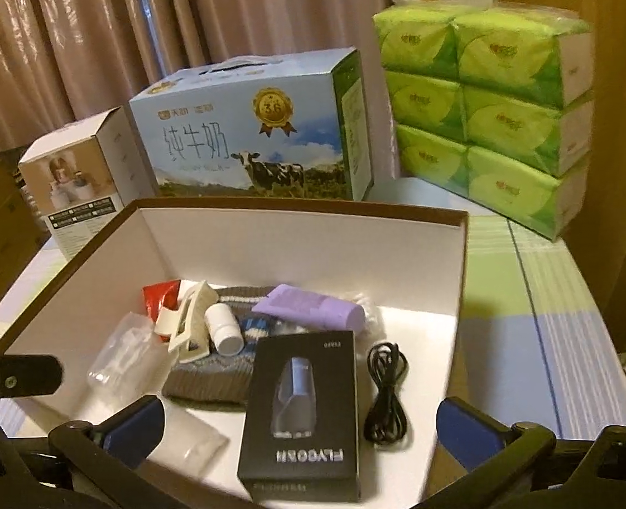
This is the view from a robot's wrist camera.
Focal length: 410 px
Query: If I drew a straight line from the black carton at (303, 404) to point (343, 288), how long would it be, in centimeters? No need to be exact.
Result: 15 cm
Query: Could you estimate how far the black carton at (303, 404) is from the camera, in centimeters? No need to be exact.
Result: 28 cm
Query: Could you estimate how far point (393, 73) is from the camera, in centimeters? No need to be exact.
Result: 51 cm
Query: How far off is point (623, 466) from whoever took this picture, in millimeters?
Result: 61 mm
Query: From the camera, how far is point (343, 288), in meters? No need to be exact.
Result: 0.40 m
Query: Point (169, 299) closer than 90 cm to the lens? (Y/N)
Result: Y
